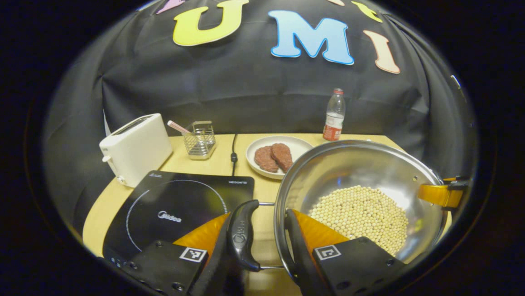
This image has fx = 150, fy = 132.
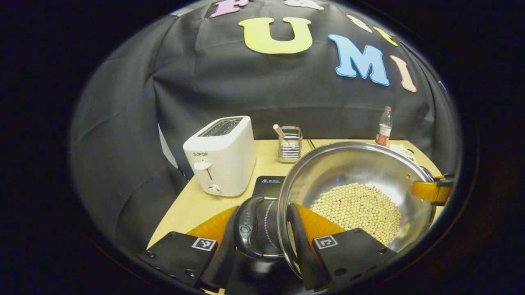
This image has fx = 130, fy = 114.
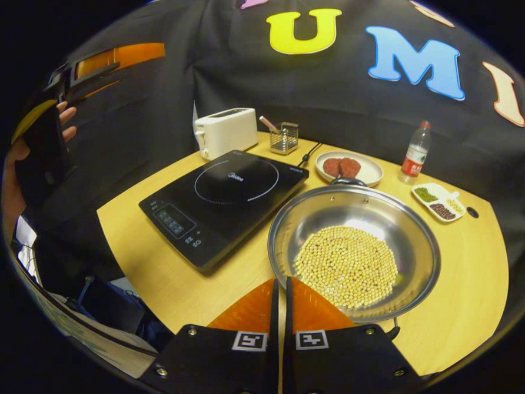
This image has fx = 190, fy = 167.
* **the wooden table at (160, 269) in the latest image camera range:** 28.4 centimeters
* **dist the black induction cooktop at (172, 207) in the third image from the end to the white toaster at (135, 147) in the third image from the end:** 23.1 centimeters
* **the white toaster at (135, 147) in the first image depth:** 28.5 centimeters
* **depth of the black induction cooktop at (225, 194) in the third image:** 37.6 centimeters
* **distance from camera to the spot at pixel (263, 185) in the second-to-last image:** 29.2 centimeters
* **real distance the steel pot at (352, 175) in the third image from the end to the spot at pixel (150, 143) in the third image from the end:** 53.6 centimeters
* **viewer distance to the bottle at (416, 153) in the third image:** 39.6 centimeters
